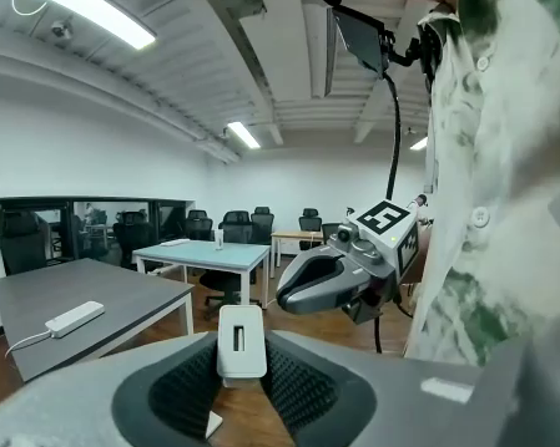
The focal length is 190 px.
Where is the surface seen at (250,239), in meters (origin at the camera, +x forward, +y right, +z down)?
(1.958, -0.311, 0.169)

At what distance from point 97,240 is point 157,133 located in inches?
74.69

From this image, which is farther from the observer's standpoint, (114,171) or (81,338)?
(114,171)

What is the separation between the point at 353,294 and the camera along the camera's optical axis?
0.199 meters

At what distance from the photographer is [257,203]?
13.238 feet

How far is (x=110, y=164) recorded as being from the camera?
1704 millimetres

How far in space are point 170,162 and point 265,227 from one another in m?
2.116

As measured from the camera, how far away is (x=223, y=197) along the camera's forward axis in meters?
4.138

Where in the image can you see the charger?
(241,345)

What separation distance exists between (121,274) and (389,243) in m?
1.208

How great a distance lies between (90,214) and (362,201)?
447.5 cm

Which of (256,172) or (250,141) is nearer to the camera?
(250,141)

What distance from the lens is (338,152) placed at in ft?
12.414

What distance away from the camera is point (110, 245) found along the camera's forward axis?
74.05 inches

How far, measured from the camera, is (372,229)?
221 mm

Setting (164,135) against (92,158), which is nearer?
(92,158)

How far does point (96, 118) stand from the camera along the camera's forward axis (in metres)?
1.419

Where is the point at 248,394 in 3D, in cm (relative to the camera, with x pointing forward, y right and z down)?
(84.8, -13.3, 100.8)
